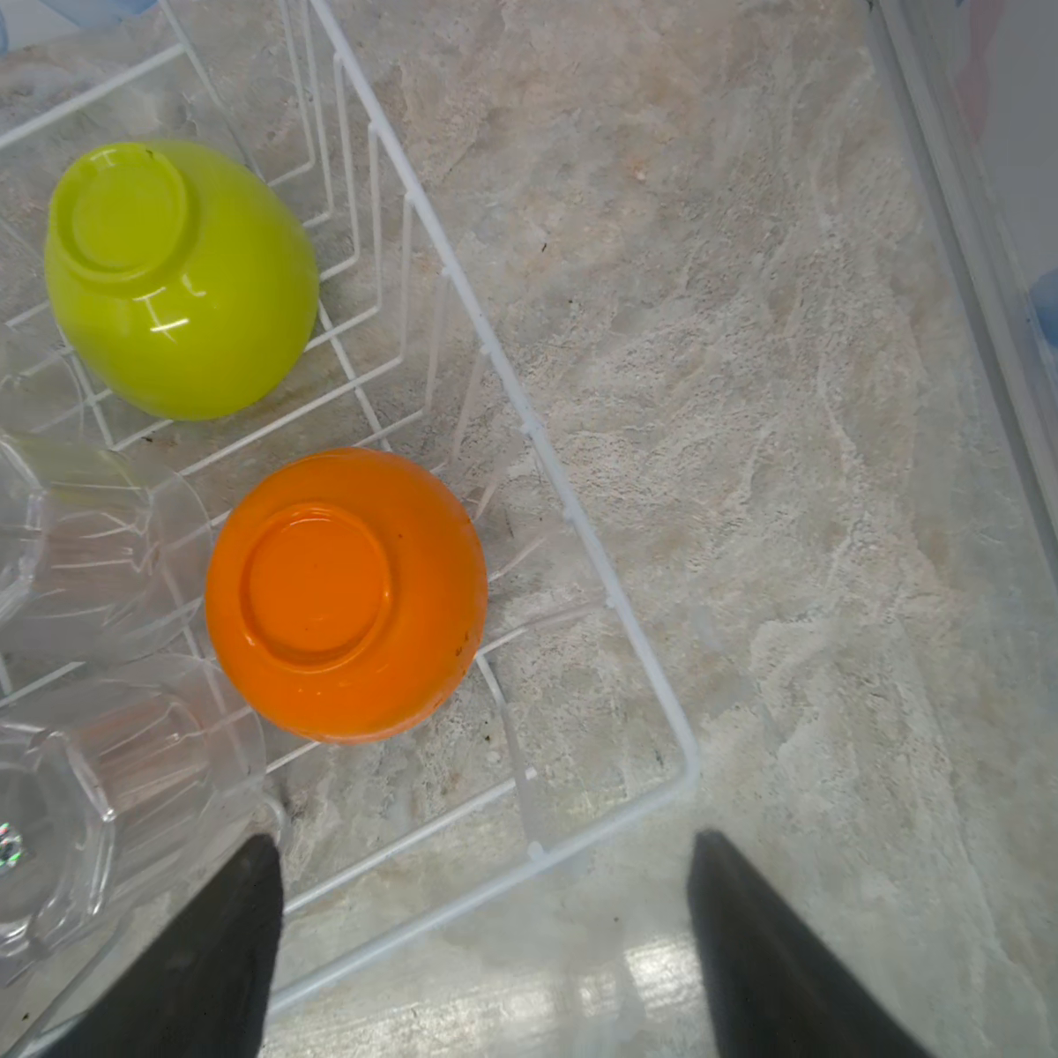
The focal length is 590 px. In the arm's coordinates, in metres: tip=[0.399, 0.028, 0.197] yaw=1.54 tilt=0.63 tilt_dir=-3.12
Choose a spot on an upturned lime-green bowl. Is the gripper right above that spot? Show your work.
Upturned lime-green bowl: at (179, 274)
Spot straight below the gripper: (496, 715)
Offset right in the picture ≈ -0.116 m
Offset up in the picture ≈ 0.161 m
Picture right, in the arm's axes = (cos(yaw), sin(yaw)) = (cos(1.54), sin(1.54)) = (0.031, 1.000)
Picture up, in the arm's axes = (-sin(yaw), cos(yaw)) = (-1.000, 0.031)
Move = offset right × picture right + offset up × picture up = -0.116 × (0.031, 1.000) + 0.161 × (-1.000, 0.031) = (-0.165, -0.111) m
Target = tip + move = (0.399, 0.028) + (-0.165, -0.111) = (0.234, -0.083) m
Distance to move = √((-0.165)² + (-0.111)²) = 0.199 m
Lined up (within 0.02 m)? 0.199 ≥ 0.02, so no
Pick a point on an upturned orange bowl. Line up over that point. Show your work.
Upturned orange bowl: at (344, 596)
Spot straight below the gripper: (496, 715)
Offset right in the picture ≈ -0.050 m
Offset up in the picture ≈ 0.047 m
Picture right, in the arm's axes = (cos(yaw), sin(yaw)) = (cos(1.54), sin(1.54)) = (0.031, 1.000)
Picture up, in the arm's axes = (-sin(yaw), cos(yaw)) = (-1.000, 0.031)
Move = offset right × picture right + offset up × picture up = -0.050 × (0.031, 1.000) + 0.047 × (-1.000, 0.031) = (-0.049, -0.049) m
Target = tip + move = (0.399, 0.028) + (-0.049, -0.049) = (0.350, -0.021) m
Distance to move = √((-0.049)² + (-0.049)²) = 0.069 m
Lined up already (within 0.02 m)? 0.069 ≥ 0.02, so no
